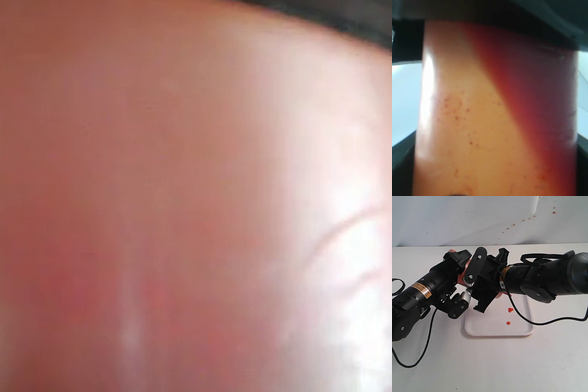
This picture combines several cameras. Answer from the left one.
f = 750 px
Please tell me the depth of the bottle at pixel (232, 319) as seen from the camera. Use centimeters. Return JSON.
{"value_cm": 6.5}
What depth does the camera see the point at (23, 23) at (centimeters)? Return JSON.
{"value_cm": 7.0}
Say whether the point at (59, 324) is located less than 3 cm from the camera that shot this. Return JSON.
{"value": false}
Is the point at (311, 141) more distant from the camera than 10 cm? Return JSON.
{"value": false}
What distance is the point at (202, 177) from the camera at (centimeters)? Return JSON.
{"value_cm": 6.5}
